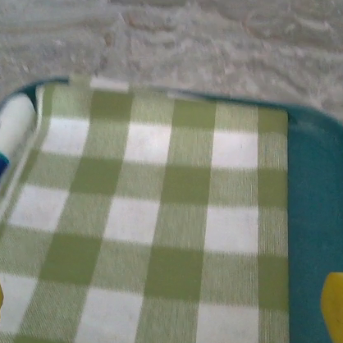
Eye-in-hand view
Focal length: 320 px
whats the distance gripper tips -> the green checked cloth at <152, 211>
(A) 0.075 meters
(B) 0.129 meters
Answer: A
